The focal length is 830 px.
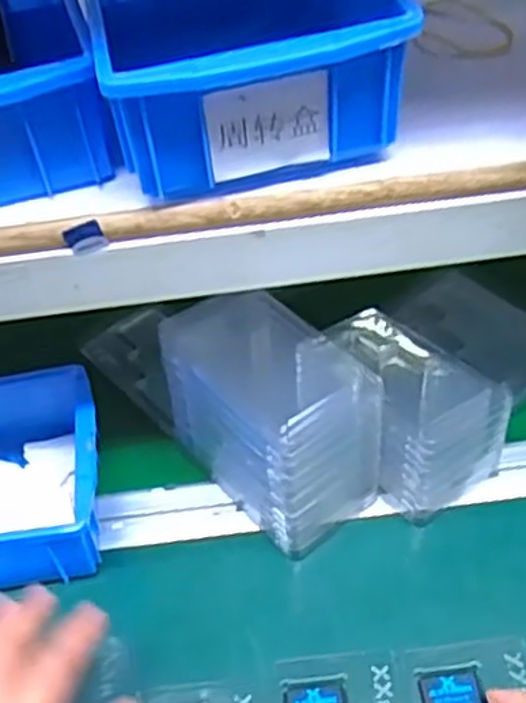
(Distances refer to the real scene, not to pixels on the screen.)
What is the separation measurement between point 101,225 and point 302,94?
10.8cm

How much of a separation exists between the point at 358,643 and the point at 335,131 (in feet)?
0.92

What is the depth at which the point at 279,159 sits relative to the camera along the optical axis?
38.2cm

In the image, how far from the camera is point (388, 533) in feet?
1.73

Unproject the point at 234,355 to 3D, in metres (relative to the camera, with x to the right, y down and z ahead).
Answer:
(-0.018, 0.003, 0.518)

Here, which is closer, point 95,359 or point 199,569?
point 199,569

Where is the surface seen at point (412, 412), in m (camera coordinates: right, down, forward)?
(0.099, 0.041, 0.544)

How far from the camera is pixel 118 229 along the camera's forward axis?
39.3cm

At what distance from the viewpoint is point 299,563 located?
0.51 meters

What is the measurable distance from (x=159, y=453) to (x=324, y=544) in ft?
0.45

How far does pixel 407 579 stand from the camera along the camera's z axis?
498mm

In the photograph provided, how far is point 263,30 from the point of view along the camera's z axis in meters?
0.52

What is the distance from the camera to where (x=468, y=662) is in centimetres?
45.5

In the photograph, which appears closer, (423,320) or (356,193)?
(356,193)

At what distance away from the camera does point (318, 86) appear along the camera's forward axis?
360 mm

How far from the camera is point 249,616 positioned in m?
0.49

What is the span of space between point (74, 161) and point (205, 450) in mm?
226

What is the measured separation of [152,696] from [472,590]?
0.20m

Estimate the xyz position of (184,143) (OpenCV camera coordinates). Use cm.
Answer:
(-3.4, -8.7, 36.1)

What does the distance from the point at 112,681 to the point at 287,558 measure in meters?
0.13

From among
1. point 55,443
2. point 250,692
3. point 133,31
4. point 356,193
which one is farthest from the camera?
point 55,443

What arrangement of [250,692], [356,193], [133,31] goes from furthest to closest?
[133,31], [250,692], [356,193]

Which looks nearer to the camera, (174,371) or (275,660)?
(275,660)
